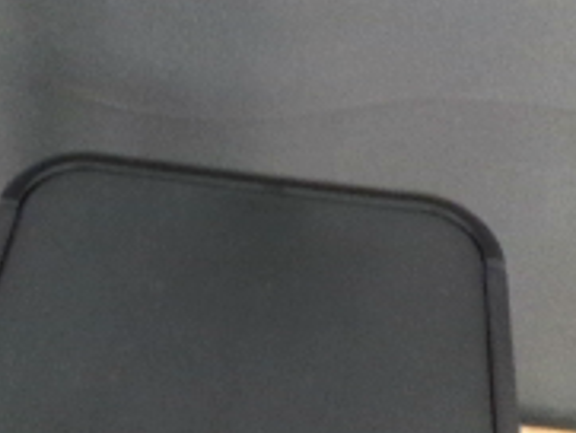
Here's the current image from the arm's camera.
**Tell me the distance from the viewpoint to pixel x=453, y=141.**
0.428 m.

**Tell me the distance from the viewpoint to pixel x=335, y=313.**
0.216 m.

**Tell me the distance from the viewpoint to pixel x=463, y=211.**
0.237 m.

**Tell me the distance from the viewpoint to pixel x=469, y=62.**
0.399 m.

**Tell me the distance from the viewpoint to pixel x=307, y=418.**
0.200 m.

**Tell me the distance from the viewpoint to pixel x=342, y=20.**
0.375 m.

